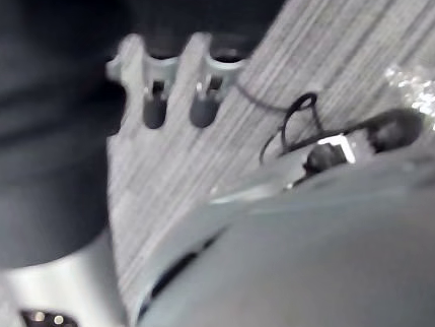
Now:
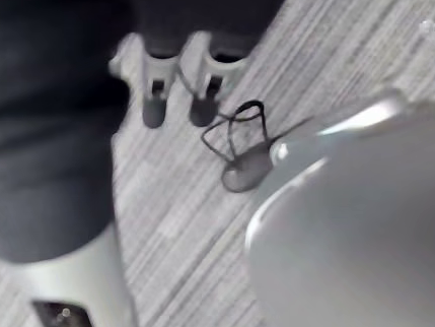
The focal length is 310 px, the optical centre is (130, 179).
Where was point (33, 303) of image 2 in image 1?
on the gripper
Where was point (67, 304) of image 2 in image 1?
on the gripper
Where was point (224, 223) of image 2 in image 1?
hidden
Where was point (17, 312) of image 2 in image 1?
hidden
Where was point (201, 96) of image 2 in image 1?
on the gripper
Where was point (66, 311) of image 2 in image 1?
on the gripper
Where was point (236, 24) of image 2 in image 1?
on the gripper
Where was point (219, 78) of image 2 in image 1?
on the gripper
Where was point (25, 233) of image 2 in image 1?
on the gripper
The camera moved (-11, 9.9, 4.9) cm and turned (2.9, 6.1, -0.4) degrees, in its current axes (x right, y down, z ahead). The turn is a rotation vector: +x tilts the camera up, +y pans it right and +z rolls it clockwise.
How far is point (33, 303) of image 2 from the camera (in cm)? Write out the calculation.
Match in image 1: it moves with the camera, so can't triangulate
Depth by eye: about 6.8 cm
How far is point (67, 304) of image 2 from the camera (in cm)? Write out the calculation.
Match in image 1: it moves with the camera, so can't triangulate
Depth by eye: about 6.8 cm
